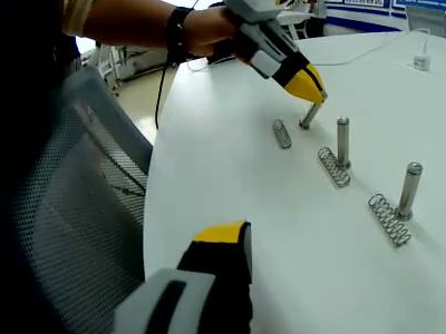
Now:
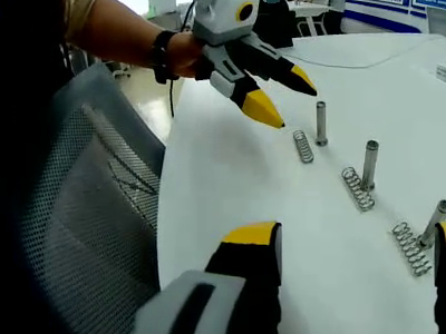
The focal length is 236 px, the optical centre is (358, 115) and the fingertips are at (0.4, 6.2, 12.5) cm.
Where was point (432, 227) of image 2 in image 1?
[406, 196]
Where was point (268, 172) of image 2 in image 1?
[249, 159]
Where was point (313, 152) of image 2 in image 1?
[291, 138]
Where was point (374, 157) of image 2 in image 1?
[346, 134]
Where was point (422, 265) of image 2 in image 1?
[400, 235]
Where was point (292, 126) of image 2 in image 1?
[272, 116]
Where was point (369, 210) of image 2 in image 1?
[345, 186]
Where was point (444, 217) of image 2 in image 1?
[417, 181]
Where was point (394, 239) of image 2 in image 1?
[370, 212]
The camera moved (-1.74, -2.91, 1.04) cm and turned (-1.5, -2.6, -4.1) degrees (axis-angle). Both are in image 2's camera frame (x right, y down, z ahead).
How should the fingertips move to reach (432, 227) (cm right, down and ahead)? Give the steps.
In image 1: (406, 196)
Lens distortion: too large to triangulate
Depth by eye ≈ 16.6 cm
Right of the camera ≈ 5.8 cm
Down from the camera ≈ 9.0 cm
Offset = (right, down, depth) - fingertips = (5.8, 9.0, 16.6) - (0.4, 6.2, 12.5) = (5.4, 2.8, 4.1) cm
Between the fingers? no
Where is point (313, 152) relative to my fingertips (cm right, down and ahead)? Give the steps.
In image 1: (291, 138)
Lens distortion: small
Corrected for the turn = (291, 138) rotated by (1.5, 2.6, 4.1) degrees = (301, 127)
Shift in y = 127 - 152 = -25 px
Pixels from centre = 127 - 115 = 12 px
Depth = (focal length × move down - pixels from centre × move ahead) / shift = (236 × (-2.91) - 12 × 1.04) / (-25) = (-686.76 - 12.48) / (-25) = -699.24 / (-25) = 28.0 cm
Right of the camera ≈ -5.5 cm
Down from the camera ≈ 4.5 cm
Offset = (right, down, depth) - fingertips = (-5.5, 4.5, 28.0) - (0.4, 6.2, 12.5) = (-5.9, -1.7, 15.5) cm
Between the fingers? no
